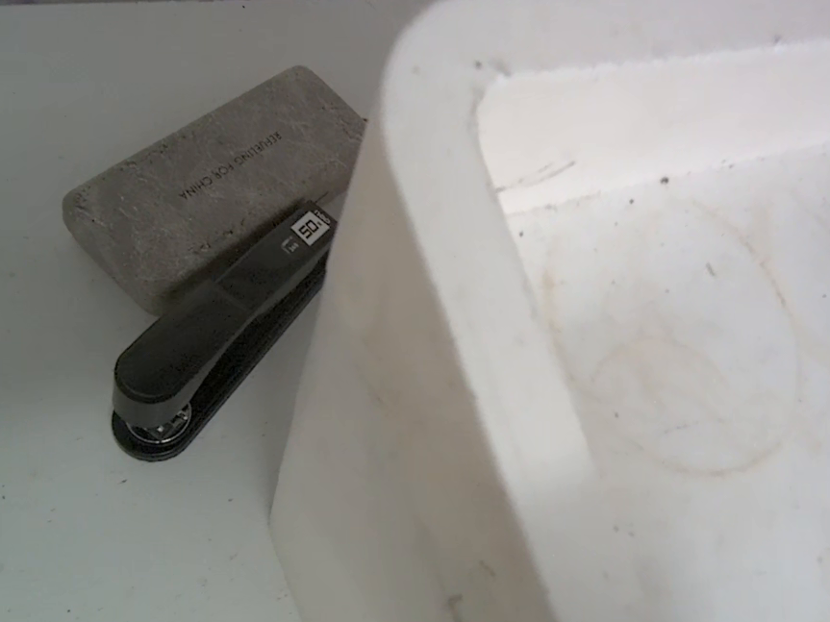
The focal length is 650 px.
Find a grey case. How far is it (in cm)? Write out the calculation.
Pixel: (176, 207)
Endpoints: (99, 263), (343, 100)
Span in pixels = sqrt((343 - 99)^2 + (263 - 100)^2) = 293 px
Real span ≈ 16.1 cm
Depth = focal length * real span / span in pixels = 650 * 16.1 / 293 = 35.7 cm
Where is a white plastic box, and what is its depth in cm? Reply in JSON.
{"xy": [798, 423], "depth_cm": 14.2}
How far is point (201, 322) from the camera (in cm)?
29.3
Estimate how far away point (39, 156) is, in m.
0.344
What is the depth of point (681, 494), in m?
0.126
